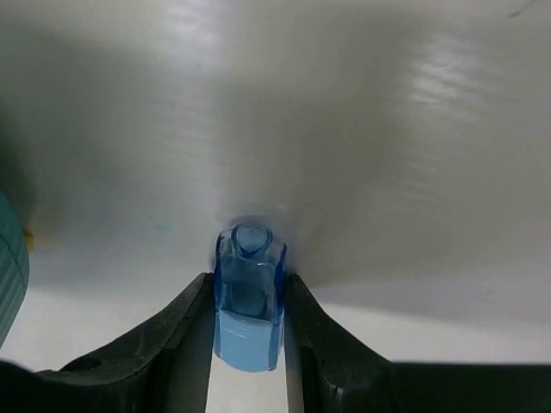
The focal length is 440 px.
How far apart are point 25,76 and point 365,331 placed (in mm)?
136

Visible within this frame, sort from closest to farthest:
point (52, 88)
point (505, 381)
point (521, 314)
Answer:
point (505, 381) < point (52, 88) < point (521, 314)

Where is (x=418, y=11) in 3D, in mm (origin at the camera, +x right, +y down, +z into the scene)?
(25, -34, 78)

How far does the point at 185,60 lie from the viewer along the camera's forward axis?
91mm

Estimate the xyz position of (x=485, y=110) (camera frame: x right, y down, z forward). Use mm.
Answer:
(42, -19, 90)

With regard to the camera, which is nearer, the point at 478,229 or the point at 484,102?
the point at 484,102

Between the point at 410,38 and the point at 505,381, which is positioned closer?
the point at 505,381

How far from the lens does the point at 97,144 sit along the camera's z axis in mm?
113

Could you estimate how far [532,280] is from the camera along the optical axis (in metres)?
0.127

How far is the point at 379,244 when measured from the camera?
4.93 inches

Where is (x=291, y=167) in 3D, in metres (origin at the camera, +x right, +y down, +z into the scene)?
(0.004, -0.009, 0.109)

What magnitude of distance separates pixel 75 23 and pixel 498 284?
0.425ft

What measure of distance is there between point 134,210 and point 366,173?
0.228ft

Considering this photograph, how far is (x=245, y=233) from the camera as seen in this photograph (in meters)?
0.129

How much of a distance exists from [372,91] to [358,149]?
0.051ft

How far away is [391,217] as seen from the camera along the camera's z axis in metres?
0.117

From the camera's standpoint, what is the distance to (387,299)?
0.146 m

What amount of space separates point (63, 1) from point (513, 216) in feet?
0.365

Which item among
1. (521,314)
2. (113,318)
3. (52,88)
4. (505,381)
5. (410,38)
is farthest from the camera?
(113,318)

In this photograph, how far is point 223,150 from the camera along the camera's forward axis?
0.109m

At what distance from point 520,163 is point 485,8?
3.7cm

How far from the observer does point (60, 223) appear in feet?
0.469

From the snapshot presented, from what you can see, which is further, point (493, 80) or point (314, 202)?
point (314, 202)
